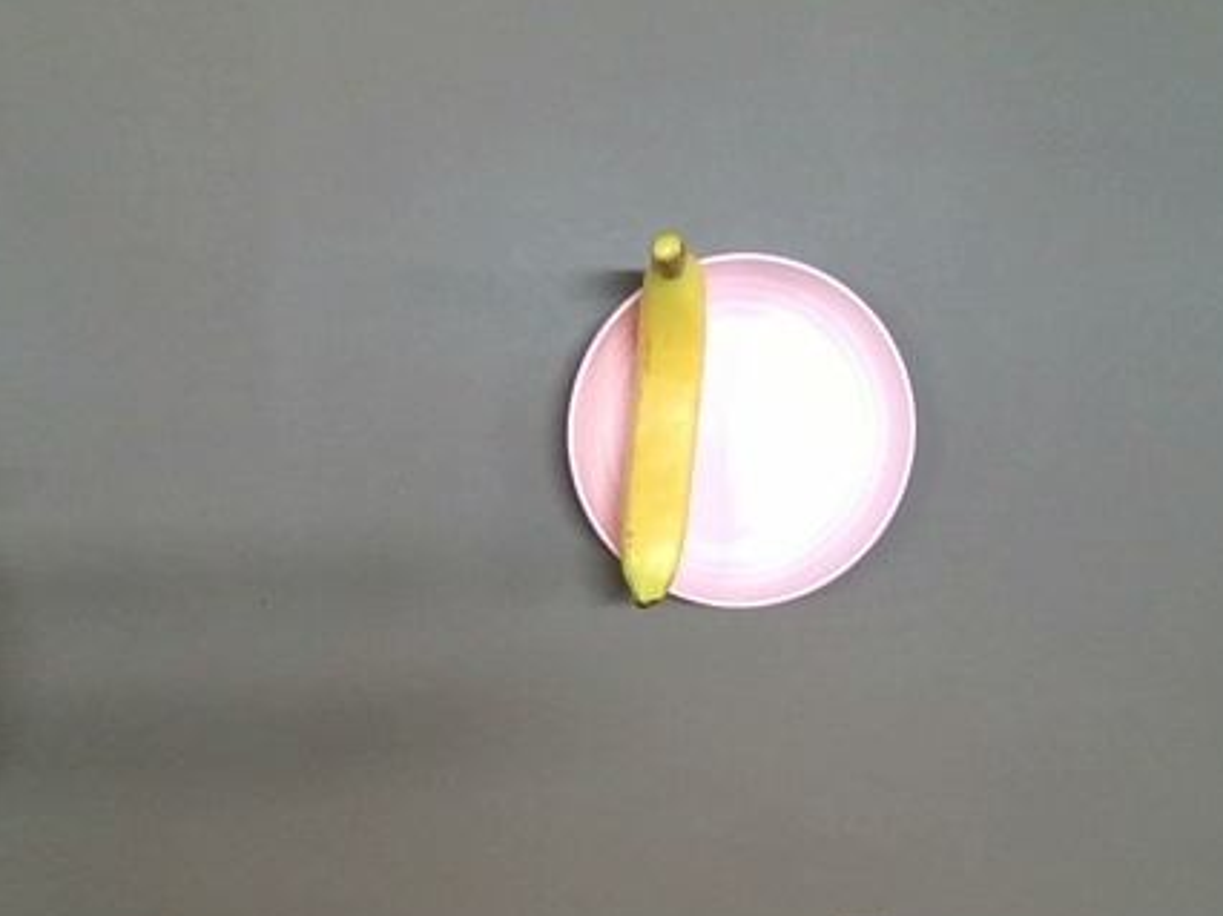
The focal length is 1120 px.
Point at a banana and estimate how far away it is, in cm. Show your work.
Position in the image: (673, 308)
Edges: (651, 605), (678, 235)
Apparent span = √((678 − 651)² + (605 − 235)²) = 371 px
Physical span ≈ 19.0 cm
Distance from the camera = focal length × physical span ÷ apparent span = 1120 × 19.0 ÷ 371 = 57.4 cm
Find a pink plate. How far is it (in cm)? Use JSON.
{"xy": [808, 394], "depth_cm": 63.5}
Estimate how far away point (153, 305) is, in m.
0.613
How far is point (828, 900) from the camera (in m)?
0.685
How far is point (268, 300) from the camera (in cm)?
61.7
